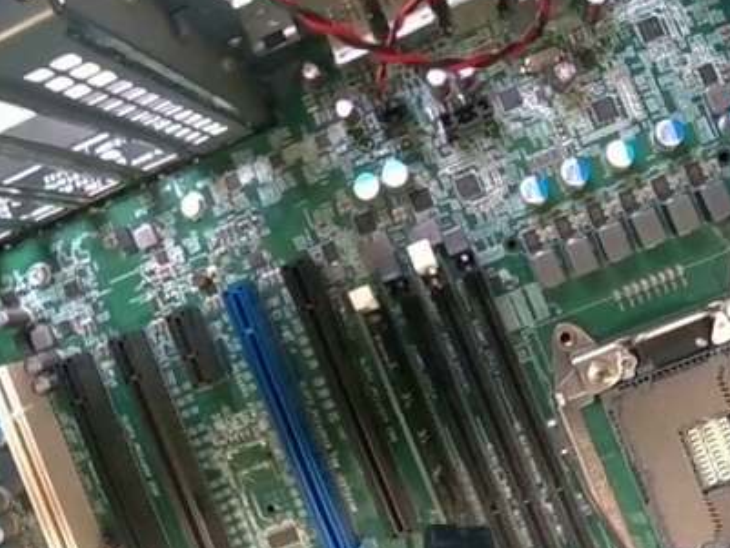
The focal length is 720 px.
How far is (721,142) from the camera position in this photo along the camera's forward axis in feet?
0.67

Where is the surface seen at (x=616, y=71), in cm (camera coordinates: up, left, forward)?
(6.0, -7.5, 21.0)

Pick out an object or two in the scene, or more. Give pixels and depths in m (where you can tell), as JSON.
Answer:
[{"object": "red cable", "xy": [441, 60]}, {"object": "empty CPU socket", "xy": [712, 450], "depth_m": 0.207}]

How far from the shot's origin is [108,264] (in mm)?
241

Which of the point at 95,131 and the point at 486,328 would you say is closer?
the point at 95,131

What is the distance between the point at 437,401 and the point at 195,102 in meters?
0.11

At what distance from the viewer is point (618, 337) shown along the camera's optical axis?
208 mm

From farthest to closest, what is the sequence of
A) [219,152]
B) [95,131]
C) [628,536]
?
[219,152]
[628,536]
[95,131]

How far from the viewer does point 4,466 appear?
245 mm

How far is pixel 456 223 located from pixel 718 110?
8.3cm

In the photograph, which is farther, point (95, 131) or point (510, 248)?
point (510, 248)

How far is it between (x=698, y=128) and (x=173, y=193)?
164mm

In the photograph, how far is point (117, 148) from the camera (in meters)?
0.20

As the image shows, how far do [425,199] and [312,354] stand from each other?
60mm

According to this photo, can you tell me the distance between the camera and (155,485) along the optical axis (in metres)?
0.24

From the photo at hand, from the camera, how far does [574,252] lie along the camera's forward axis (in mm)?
207

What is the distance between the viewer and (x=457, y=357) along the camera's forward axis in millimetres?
217

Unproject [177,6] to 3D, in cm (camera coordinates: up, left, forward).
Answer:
(6.4, 4.5, 17.4)
